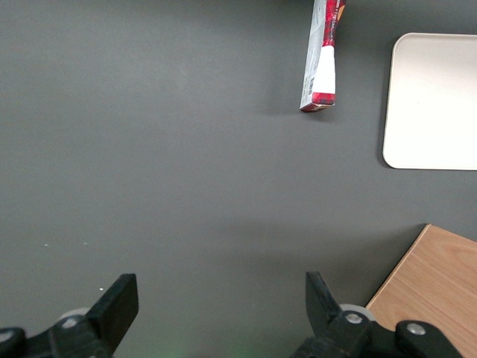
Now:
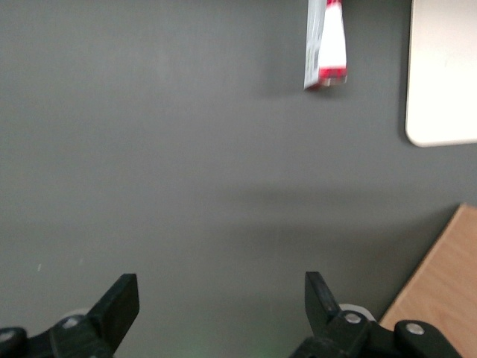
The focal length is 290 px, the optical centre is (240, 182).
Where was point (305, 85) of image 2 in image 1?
[301, 106]
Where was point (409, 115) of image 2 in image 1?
[386, 141]
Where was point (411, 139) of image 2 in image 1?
[387, 162]
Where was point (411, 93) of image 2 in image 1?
[389, 123]
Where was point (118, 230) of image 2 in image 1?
[123, 216]
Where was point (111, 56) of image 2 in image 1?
[139, 65]
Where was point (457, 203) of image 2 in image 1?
[424, 224]
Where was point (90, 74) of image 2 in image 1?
[119, 77]
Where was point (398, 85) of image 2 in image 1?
[378, 115]
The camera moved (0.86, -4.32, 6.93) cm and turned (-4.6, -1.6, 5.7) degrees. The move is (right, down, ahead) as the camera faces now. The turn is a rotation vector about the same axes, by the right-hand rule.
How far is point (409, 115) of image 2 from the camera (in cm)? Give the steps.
Same point in image 1: (386, 141)
Lens distortion: small
Without the rotation = (386, 141) rotated by (4.6, 1.6, -5.7) degrees = (393, 101)
Disparity in x = 393 - 409 = -16 px
Pixels from centre = 393 - 240 = 153 px
Depth = (focal length * move right - pixels from centre * move ahead) / disparity = (290 * 0.86 - 153 * 6.93) / (-16) = (249.4 - 1060.29) / (-16) = -810.89 / (-16) = 50.7 cm
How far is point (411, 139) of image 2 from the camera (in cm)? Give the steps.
Same point in image 1: (387, 162)
Lens distortion: small
Without the rotation = (387, 162) rotated by (4.6, 1.6, -5.7) degrees = (395, 123)
Disparity in x = 395 - 411 = -16 px
Pixels from centre = 395 - 240 = 155 px
Depth = (focal length * move right - pixels from centre * move ahead) / disparity = (290 * 0.86 - 155 * 6.93) / (-16) = (249.4 - 1074.15) / (-16) = -824.75 / (-16) = 51.5 cm
